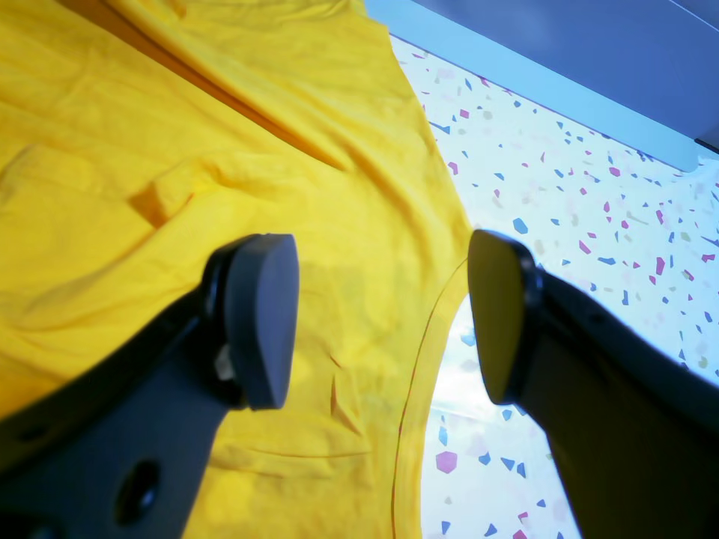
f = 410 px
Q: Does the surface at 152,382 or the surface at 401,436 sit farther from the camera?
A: The surface at 401,436
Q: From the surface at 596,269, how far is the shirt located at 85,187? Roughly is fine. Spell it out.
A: Thirty-nine centimetres
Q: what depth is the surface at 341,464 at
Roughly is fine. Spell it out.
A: Twenty-three centimetres
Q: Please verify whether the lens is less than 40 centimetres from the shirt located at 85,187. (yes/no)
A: Yes
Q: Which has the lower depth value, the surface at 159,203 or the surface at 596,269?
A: The surface at 159,203
